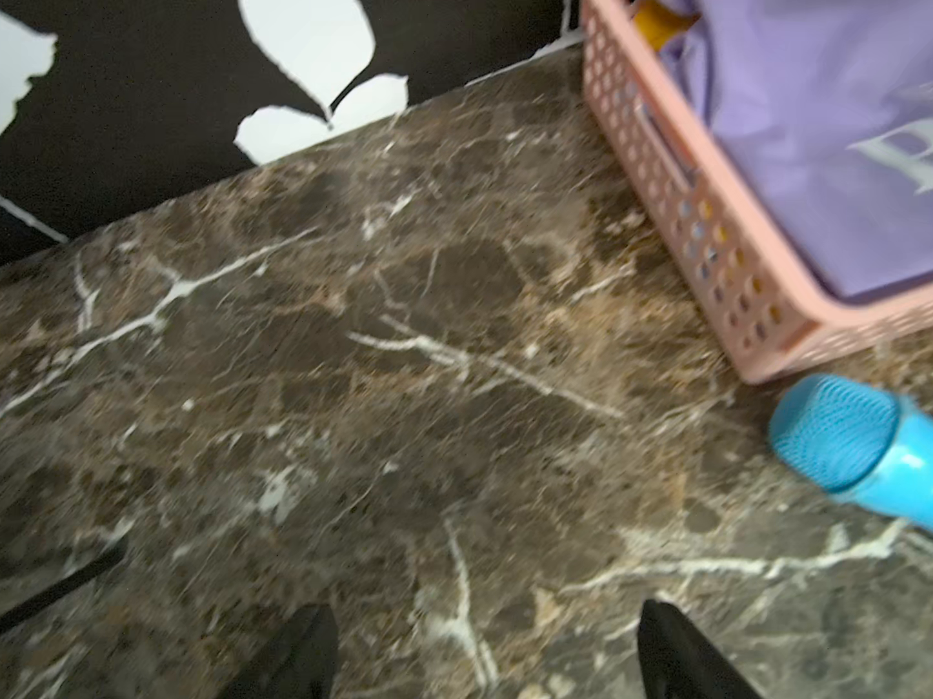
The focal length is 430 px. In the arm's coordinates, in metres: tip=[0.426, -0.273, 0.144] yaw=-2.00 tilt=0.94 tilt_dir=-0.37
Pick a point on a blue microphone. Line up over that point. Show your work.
Blue microphone: pixel (855, 436)
Where the gripper would land: (509, 615)
Error right in the picture ≈ 0.145 m
Error up in the picture ≈ 0.060 m
Picture right, in the arm's axes = (cos(yaw), sin(yaw)) = (cos(-2.00), sin(-2.00)) = (-0.416, -0.909)
Picture up, in the arm's axes = (-sin(yaw), cos(yaw)) = (0.909, -0.416)
Move = error right × picture right + error up × picture up = 0.145 × (-0.416, -0.909) + 0.060 × (0.909, -0.416) = (-0.006, -0.157) m
New position = tip + move = (0.426, -0.273) + (-0.006, -0.157) = (0.420, -0.430) m
Distance to move = √((-0.006)² + (-0.157)²) = 0.157 m
Already lined up (within 0.02 m)? 0.157 ≥ 0.02, so no
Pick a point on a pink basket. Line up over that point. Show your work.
Pink basket: pixel (782, 326)
Where the gripper would land: (509, 615)
Error right in the picture ≈ 0.119 m
Error up in the picture ≈ 0.098 m
Picture right, in the arm's axes = (cos(yaw), sin(yaw)) = (cos(-2.00), sin(-2.00)) = (-0.416, -0.909)
Picture up, in the arm's axes = (-sin(yaw), cos(yaw)) = (0.909, -0.416)
Move = error right × picture right + error up × picture up = 0.119 × (-0.416, -0.909) + 0.098 × (0.909, -0.416) = (0.040, -0.149) m
New position = tip + move = (0.426, -0.273) + (0.040, -0.149) = (0.466, -0.422) m
Distance to move = √(0.040² + (-0.149)²) = 0.154 m
Already lined up (within 0.02 m)? 0.154 ≥ 0.02, so no
